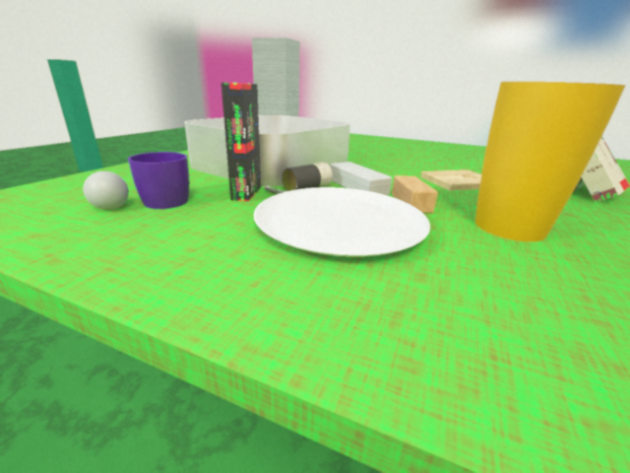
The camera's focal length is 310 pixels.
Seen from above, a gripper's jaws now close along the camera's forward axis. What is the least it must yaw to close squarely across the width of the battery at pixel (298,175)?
41 deg
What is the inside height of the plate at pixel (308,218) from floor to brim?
0.9 cm
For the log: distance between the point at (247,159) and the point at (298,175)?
6.8 cm
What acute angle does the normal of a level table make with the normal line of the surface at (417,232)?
29 deg
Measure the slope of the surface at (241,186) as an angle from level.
90 deg
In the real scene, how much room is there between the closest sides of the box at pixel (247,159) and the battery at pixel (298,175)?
2.9 cm
